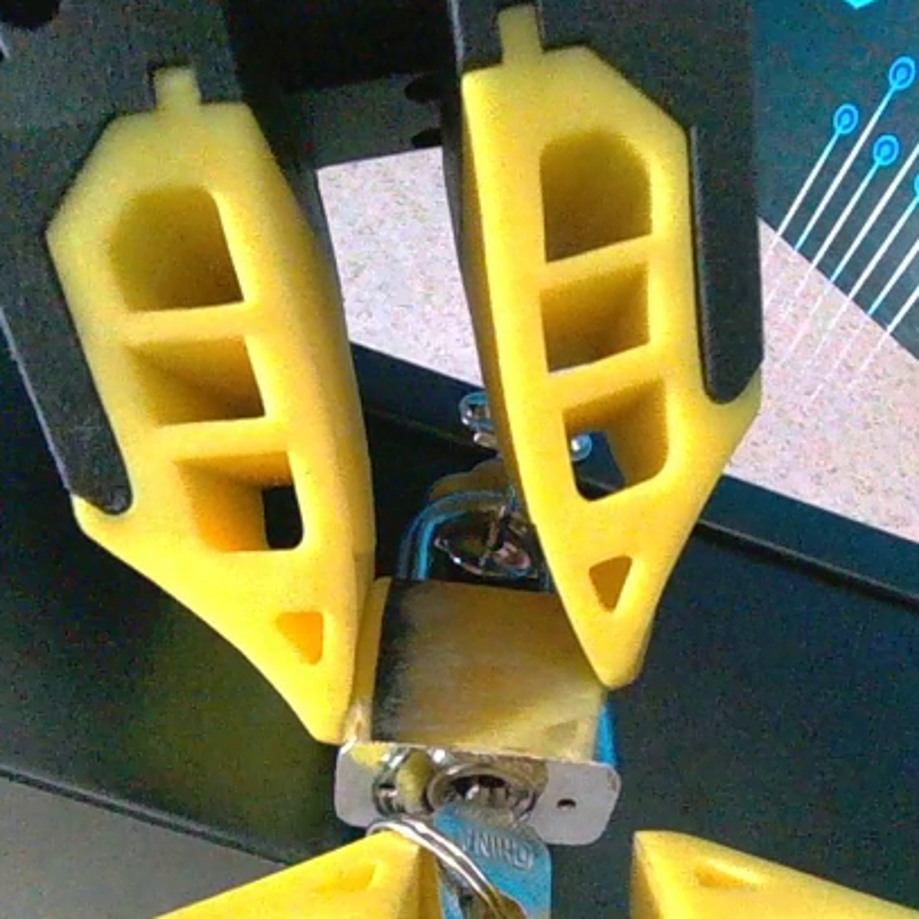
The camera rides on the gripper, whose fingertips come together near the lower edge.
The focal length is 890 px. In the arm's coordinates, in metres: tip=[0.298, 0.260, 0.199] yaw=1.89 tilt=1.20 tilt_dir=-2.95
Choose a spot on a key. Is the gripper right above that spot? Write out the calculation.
Key: pixel (486, 884)
Going straight down, the gripper lands at: (533, 877)
Gap right in the picture: about -0.006 m
Gap up in the picture: about -0.002 m
Picture right, in the arm's axes = (cos(yaw), sin(yaw)) = (cos(1.89), sin(1.89)) = (-0.314, 0.949)
Picture up, in the arm's axes = (-sin(yaw), cos(yaw)) = (-0.949, -0.314)
Move = gap right * picture right + gap up * picture up = -0.006 * (-0.314, 0.949) + (-0.002) * (-0.949, -0.314) = (0.004, -0.005) m
New position = tip + move = (0.298, 0.260) + (0.004, -0.005) = (0.302, 0.255) m
Distance to move = sqrt(0.004^2 + (-0.005)^2) = 0.006 m
Lined up (within 0.02 m)? 0.006 < 0.02, so yes
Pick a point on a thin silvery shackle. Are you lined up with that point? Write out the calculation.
Thin silvery shackle: pixel (445, 531)
Going straight down, the gripper lands at: (533, 877)
Gap right in the picture: about -0.012 m
Gap up in the picture: about 0.045 m
Picture right, in the arm's axes = (cos(yaw), sin(yaw)) = (cos(1.89), sin(1.89)) = (-0.314, 0.949)
Picture up, in the arm's axes = (-sin(yaw), cos(yaw)) = (-0.949, -0.314)
Move = gap right * picture right + gap up * picture up = -0.012 * (-0.314, 0.949) + 0.045 * (-0.949, -0.314) = (-0.039, -0.026) m
New position = tip + move = (0.298, 0.260) + (-0.039, -0.026) = (0.259, 0.234) m
Distance to move = sqrt((-0.039)^2 + (-0.026)^2) = 0.047 m
Lined up (within 0.02 m)? 0.047 >= 0.02, so no
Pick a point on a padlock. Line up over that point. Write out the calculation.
Padlock: pixel (473, 676)
Going straight down, the gripper lands at: (533, 877)
Gap right in the picture: about -0.010 m
Gap up in the picture: about 0.019 m
Picture right, in the arm's axes = (cos(yaw), sin(yaw)) = (cos(1.89), sin(1.89)) = (-0.314, 0.949)
Picture up, in the arm's axes = (-sin(yaw), cos(yaw)) = (-0.949, -0.314)
Move = gap right * picture right + gap up * picture up = -0.010 * (-0.314, 0.949) + 0.019 * (-0.949, -0.314) = (-0.015, -0.015) m
New position = tip + move = (0.298, 0.260) + (-0.015, -0.015) = (0.283, 0.245) m
Distance to move = sqrt((-0.015)^2 + (-0.015)^2) = 0.021 m
Lined up before moving (within 0.02 m)? 0.021 >= 0.02, so no
